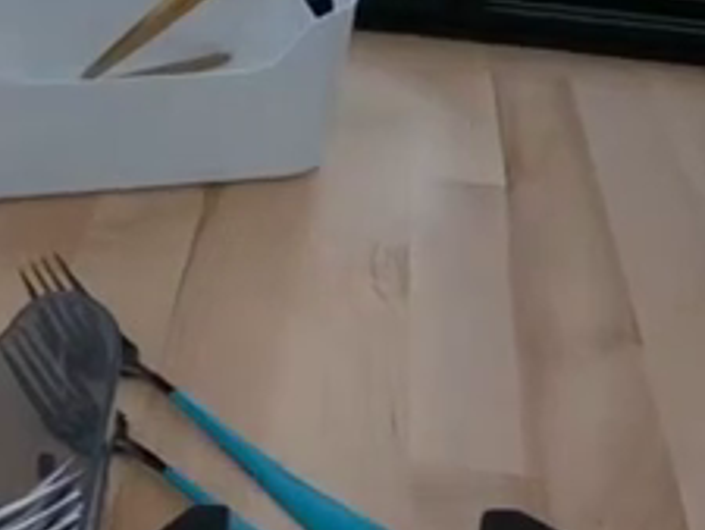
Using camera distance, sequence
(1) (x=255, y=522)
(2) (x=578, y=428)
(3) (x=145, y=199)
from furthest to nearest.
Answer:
(3) (x=145, y=199)
(2) (x=578, y=428)
(1) (x=255, y=522)

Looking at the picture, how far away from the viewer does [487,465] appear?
34.2 centimetres

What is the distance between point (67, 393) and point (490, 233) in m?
0.207

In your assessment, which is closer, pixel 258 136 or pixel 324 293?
pixel 324 293

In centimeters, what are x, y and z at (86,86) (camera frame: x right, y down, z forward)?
(-11.1, -7.3, 42.3)

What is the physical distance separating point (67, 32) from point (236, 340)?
213mm

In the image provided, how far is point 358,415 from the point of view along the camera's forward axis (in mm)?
356

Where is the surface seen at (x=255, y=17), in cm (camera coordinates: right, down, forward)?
(-5.0, -12.2, 52.4)

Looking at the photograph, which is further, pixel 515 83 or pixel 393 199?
pixel 515 83

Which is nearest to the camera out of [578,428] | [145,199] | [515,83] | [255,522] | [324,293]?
[255,522]

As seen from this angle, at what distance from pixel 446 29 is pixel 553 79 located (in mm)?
73

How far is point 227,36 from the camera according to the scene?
525 millimetres

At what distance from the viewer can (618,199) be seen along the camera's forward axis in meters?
0.498

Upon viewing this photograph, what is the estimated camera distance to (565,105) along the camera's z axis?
574 mm

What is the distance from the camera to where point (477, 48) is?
625 millimetres

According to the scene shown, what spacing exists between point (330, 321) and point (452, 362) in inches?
1.97

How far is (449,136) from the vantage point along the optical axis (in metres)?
0.533

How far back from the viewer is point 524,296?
426 mm

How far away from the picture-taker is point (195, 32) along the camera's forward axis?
0.519 metres

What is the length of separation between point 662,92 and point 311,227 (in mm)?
257

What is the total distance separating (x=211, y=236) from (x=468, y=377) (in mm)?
130

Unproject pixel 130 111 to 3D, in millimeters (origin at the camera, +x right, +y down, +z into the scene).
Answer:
(-95, -64, 436)

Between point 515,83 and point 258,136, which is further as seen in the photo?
point 515,83
